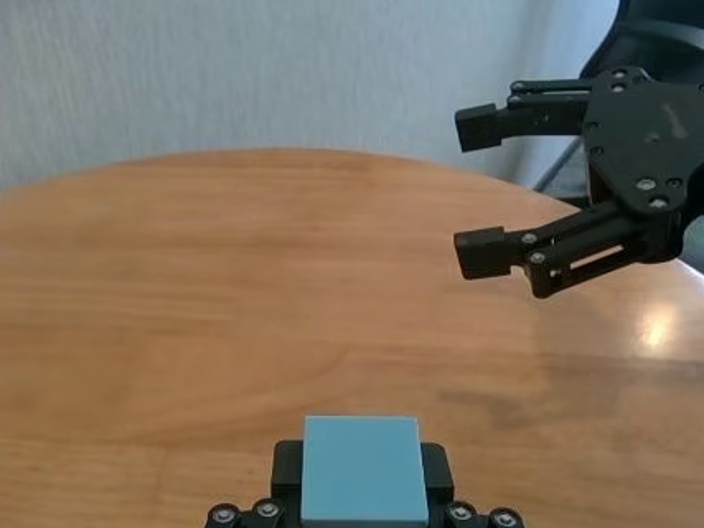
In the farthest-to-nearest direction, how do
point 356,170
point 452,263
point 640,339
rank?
point 356,170
point 452,263
point 640,339

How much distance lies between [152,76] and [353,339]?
0.365 meters

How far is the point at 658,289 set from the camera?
379 millimetres

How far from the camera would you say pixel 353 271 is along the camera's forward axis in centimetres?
39.0

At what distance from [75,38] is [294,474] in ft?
1.512

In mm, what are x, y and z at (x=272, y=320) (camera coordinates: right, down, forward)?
(-43, 31, 352)

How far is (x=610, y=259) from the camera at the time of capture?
23.2 cm

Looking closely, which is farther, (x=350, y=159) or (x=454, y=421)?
(x=350, y=159)

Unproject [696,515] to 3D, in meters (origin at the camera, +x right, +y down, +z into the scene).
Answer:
(0.137, 0.100, 0.257)

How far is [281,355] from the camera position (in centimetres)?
32.9

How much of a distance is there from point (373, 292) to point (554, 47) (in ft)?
4.948

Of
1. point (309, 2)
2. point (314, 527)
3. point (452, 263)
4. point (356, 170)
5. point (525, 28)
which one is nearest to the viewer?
point (314, 527)

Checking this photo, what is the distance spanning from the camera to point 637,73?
0.270 metres

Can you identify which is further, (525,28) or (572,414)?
(525,28)

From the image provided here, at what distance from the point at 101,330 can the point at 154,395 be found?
6.2 centimetres

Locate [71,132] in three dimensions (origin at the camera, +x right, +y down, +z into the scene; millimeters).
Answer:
(-230, -107, 524)

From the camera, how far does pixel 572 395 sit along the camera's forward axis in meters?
0.310

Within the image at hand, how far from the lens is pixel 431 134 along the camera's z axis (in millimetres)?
1172

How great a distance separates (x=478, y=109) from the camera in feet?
0.964

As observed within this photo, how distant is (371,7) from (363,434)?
0.803m

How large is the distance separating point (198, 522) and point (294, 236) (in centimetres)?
21.1

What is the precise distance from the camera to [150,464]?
0.889ft

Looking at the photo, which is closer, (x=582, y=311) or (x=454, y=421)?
(x=454, y=421)
